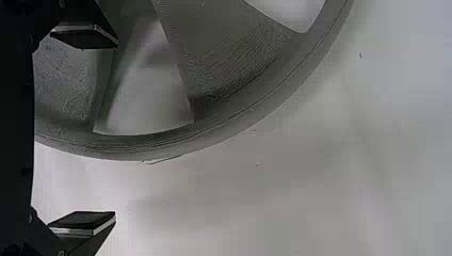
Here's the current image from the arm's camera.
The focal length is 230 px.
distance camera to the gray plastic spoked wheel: 15.9 cm
